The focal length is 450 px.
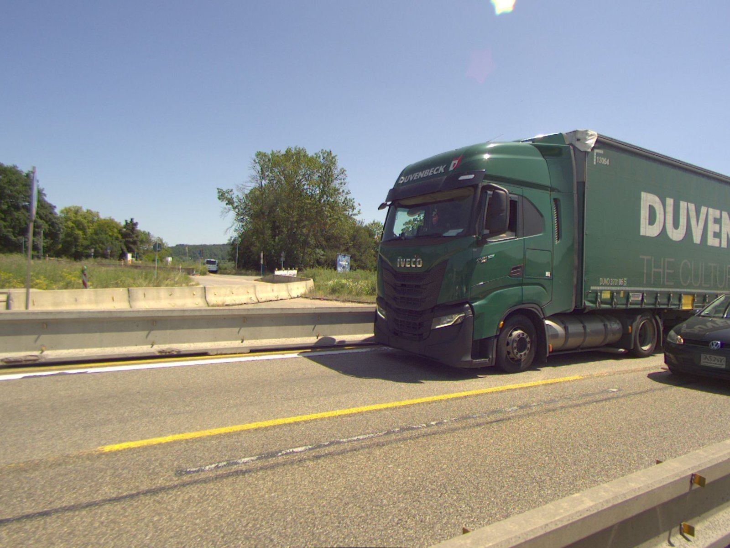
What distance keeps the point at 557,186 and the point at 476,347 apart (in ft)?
10.4

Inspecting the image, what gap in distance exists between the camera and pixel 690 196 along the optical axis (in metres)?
10.1

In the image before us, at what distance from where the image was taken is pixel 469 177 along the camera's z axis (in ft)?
24.3

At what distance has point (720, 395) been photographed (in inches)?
235

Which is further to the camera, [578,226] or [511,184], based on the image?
[578,226]

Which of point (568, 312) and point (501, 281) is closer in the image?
point (501, 281)

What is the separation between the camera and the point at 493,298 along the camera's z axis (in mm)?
7003

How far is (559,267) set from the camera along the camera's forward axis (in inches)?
308

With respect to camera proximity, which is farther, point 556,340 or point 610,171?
point 610,171

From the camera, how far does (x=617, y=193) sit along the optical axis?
8.65 m

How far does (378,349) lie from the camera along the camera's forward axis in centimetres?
882

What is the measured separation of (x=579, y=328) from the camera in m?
8.29

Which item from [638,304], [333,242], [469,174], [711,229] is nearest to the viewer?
[469,174]

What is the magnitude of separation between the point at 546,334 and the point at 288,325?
4670 mm

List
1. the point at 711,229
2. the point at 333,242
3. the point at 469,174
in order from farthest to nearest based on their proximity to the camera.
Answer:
the point at 333,242, the point at 711,229, the point at 469,174

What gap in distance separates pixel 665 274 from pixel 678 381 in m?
3.57

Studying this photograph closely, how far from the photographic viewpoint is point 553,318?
7955 millimetres

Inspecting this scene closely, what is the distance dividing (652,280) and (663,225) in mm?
1154

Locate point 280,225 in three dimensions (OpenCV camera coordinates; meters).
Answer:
(-12.53, -6.84, 66.30)

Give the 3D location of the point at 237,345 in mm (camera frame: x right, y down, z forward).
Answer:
(-2309, 1237, 8072)

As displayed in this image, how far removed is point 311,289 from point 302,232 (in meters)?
42.0

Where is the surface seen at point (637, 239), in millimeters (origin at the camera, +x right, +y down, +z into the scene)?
(5420, -670, 8997)

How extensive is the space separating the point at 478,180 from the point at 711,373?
4871mm
